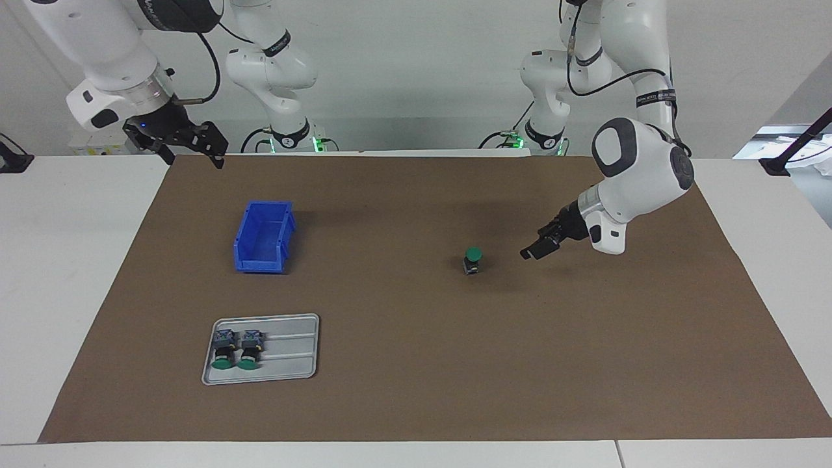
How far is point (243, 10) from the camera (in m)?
0.950
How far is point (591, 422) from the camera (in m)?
0.804
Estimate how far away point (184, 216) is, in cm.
109.5
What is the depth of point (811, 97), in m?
2.006
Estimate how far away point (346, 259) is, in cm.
102.1
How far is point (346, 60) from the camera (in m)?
1.634
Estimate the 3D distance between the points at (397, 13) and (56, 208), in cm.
125.5
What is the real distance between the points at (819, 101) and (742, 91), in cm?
56.8
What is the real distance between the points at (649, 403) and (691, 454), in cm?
10.7
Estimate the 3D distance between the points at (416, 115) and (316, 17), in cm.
59.3
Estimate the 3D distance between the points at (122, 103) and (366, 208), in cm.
65.0
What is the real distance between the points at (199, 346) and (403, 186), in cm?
65.8
